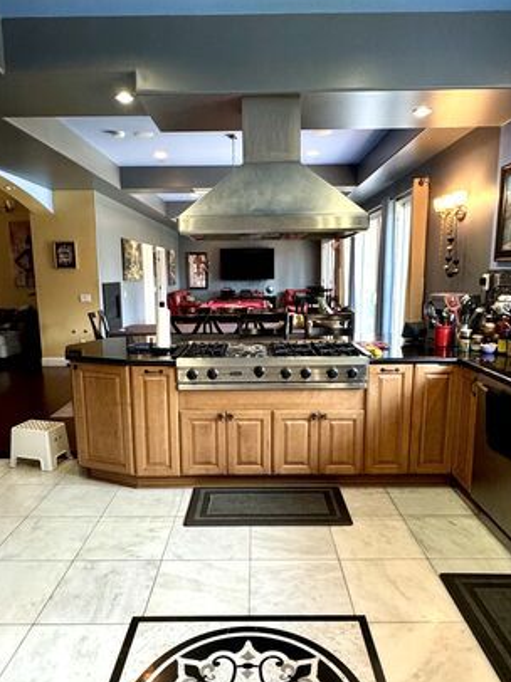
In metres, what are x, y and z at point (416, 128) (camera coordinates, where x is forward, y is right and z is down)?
(3.97, 1.33, -1.75)

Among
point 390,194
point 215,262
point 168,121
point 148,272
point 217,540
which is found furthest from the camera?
point 215,262

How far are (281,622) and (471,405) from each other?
1.71 m

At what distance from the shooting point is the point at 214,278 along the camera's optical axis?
1229 centimetres

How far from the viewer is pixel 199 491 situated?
310 cm

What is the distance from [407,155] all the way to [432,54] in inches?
76.2

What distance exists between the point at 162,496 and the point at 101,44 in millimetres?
2802

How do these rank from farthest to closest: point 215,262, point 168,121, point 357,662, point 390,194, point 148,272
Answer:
point 215,262, point 148,272, point 390,194, point 168,121, point 357,662

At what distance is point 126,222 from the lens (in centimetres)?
861

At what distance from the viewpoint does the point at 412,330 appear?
12.1 ft

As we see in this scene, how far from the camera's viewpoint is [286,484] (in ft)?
10.4

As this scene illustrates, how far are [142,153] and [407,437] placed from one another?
5.05m

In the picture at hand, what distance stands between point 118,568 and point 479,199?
3.79 m

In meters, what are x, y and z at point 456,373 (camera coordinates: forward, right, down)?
(2.98, 1.27, 0.22)

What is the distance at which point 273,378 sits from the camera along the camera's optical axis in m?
3.00

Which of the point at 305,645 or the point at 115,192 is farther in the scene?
the point at 115,192

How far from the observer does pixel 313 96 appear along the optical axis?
3069 mm

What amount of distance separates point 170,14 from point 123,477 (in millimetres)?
2921

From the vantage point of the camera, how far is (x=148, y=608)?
2000mm

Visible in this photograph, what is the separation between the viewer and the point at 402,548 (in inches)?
96.2

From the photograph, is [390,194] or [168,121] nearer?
[168,121]

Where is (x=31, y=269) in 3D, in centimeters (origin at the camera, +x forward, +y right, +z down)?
(865, -411, -128)

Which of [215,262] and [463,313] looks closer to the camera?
[463,313]
